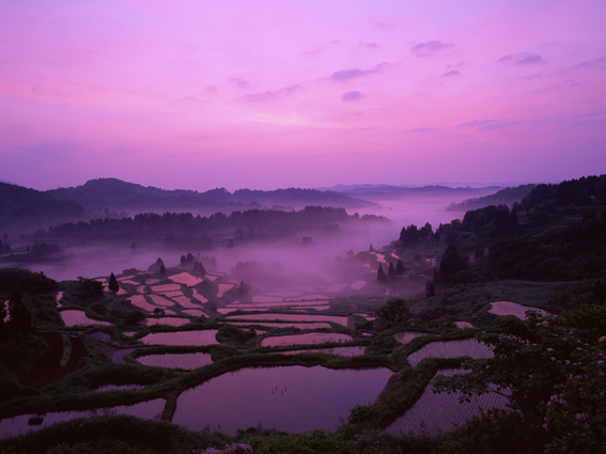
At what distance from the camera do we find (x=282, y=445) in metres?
12.6

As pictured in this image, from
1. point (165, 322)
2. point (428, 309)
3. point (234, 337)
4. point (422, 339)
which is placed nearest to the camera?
point (422, 339)

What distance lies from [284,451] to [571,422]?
8.64 meters

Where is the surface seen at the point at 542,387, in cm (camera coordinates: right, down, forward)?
(694, 466, 1037)

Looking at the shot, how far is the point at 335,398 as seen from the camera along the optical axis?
19180 millimetres

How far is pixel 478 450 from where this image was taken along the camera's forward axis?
10945 millimetres

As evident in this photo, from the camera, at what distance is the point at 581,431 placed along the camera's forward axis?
708 centimetres

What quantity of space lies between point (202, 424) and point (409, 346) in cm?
1518

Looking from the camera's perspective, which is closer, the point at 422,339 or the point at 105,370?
the point at 105,370

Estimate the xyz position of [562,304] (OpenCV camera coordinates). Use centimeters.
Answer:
(2895, 873, 3991)

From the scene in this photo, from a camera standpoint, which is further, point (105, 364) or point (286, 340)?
point (286, 340)

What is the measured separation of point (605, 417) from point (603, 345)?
4702 millimetres

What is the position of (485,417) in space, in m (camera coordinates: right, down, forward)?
(5.99, 6.25, 11.72)

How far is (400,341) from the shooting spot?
2787cm

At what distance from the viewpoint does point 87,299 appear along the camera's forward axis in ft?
181

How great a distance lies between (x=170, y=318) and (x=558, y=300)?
4534 cm

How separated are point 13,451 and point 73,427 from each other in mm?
1933

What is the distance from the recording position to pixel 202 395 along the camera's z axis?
65.3ft

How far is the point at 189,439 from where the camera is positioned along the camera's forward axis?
47.0ft

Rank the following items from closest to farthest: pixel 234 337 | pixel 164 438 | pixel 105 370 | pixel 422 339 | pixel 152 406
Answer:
1. pixel 164 438
2. pixel 152 406
3. pixel 105 370
4. pixel 422 339
5. pixel 234 337

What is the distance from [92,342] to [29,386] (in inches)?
343

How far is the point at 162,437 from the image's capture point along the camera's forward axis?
14.6 meters

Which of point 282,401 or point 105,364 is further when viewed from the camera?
point 105,364
